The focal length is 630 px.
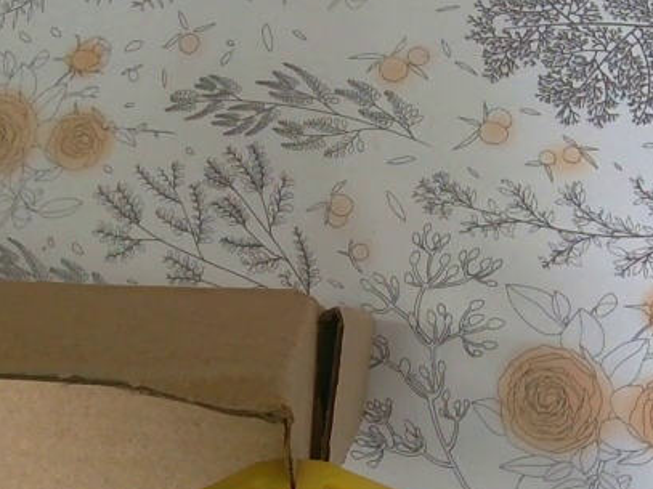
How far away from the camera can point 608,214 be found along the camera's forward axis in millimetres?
242

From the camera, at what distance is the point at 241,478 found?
8.2 centimetres

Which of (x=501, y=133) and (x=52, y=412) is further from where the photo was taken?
(x=501, y=133)

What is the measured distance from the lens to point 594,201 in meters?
0.243

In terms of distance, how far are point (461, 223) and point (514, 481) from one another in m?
0.098

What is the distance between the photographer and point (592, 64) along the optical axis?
25.1 cm

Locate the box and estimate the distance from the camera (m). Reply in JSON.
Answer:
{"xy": [8, 387], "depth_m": 0.101}

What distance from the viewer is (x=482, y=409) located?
0.237 m

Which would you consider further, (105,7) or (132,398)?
(105,7)

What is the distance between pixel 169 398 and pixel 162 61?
0.682 feet

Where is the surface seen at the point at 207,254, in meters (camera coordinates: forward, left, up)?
(0.257, 0.049, -0.004)

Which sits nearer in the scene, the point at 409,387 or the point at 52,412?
the point at 52,412

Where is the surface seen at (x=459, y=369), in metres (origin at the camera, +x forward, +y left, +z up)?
(0.240, -0.050, -0.047)

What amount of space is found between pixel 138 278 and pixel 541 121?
6.85 inches

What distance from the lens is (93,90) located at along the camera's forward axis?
0.274 metres

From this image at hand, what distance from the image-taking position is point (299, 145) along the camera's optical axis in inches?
10.21

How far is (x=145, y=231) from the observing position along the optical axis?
0.261m

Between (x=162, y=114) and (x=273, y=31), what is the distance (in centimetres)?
5.9
